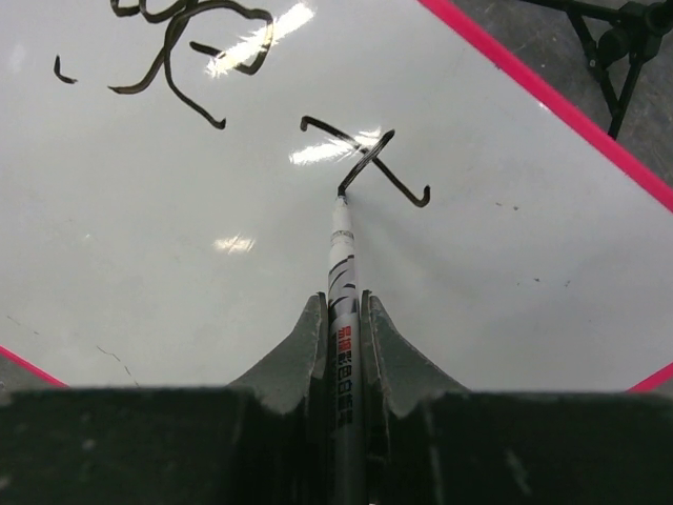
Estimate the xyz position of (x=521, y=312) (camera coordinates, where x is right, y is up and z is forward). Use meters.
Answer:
(0.081, -0.027, 0.197)

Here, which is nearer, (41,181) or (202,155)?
(202,155)

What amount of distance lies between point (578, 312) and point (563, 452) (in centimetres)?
18.1

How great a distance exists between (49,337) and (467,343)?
25.6 cm

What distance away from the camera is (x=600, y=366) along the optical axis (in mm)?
193

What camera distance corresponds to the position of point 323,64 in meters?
0.172

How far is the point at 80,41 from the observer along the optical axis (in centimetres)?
18.6

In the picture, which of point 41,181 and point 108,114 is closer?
point 108,114

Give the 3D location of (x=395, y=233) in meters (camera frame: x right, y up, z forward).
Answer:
(0.026, 0.008, 0.198)

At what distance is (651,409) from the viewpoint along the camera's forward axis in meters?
0.032

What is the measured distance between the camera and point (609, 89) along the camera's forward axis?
35.2 cm

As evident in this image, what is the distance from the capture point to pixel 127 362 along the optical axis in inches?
11.05

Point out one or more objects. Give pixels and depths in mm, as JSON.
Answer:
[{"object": "small crossed stroke", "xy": [367, 158], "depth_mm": 186}, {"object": "marker", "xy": [341, 263], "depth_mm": 151}]

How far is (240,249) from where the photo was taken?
0.215m

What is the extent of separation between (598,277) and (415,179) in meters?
0.084

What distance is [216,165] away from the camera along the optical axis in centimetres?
20.0

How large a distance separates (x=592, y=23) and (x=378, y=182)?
11.16 inches

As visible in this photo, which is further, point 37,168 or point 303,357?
point 37,168
